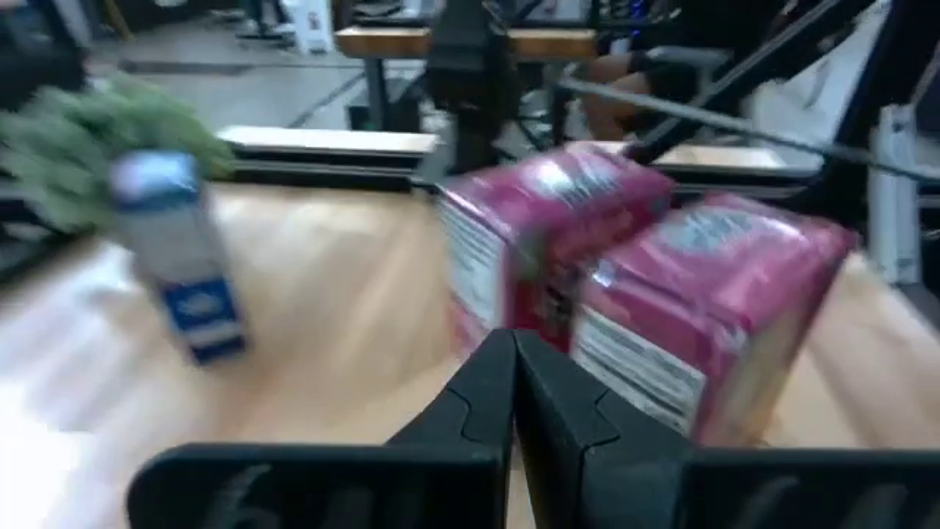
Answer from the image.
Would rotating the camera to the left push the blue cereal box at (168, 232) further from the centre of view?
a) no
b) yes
a)
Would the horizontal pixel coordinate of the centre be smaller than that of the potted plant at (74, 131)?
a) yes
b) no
b)
